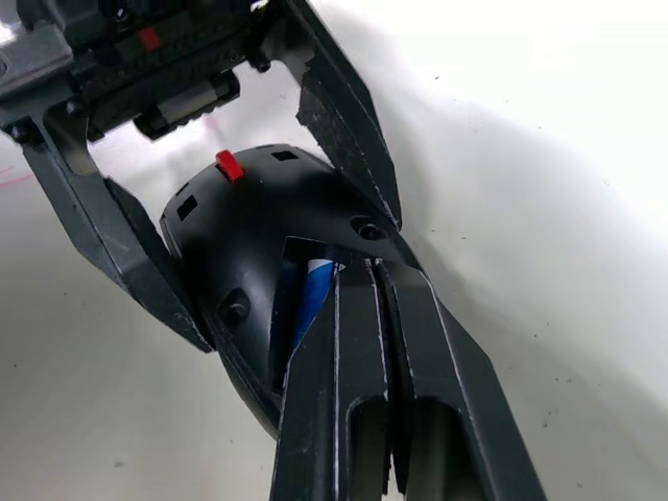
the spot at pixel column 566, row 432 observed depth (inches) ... 3.9
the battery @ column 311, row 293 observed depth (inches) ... 3.9
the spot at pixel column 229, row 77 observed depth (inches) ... 5.6
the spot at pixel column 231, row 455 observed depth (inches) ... 4.1
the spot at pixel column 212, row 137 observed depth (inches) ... 6.8
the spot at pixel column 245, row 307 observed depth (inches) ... 3.9
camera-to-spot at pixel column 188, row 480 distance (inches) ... 4.0
